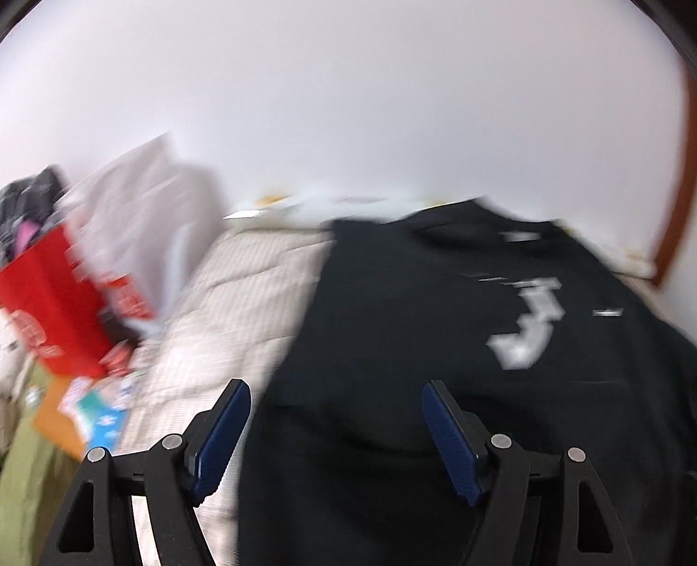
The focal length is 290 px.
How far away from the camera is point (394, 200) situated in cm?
39.6

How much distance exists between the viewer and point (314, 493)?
142mm

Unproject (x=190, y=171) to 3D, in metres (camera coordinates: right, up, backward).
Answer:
(-0.237, 0.176, -0.366)

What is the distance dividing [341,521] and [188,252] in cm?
38.3

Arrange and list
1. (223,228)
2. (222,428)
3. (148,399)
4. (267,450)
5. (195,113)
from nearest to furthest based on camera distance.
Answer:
1. (222,428)
2. (267,450)
3. (148,399)
4. (195,113)
5. (223,228)

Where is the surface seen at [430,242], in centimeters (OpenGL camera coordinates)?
(10.1, 5.1, -34.2)

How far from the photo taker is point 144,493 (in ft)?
0.16

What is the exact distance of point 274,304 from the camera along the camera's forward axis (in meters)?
0.28

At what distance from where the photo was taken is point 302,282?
12.22 inches

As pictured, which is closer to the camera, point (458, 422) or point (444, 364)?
point (458, 422)

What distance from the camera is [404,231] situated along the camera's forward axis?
343 mm

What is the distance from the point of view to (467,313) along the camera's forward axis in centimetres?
26.5

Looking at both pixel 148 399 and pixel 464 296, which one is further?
pixel 464 296

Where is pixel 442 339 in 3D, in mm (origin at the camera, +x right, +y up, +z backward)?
(82, -48, -237)

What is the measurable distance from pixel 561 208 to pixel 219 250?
552 millimetres

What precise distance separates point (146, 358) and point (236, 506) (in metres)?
0.36

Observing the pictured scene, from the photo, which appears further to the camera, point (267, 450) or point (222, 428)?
point (267, 450)

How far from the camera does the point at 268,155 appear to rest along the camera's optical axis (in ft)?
1.21

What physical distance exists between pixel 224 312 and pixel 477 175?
1.256 ft

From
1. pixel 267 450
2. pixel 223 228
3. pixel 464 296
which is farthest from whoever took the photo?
pixel 223 228

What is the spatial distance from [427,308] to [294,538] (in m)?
0.22

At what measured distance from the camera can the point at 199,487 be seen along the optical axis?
5.4 centimetres
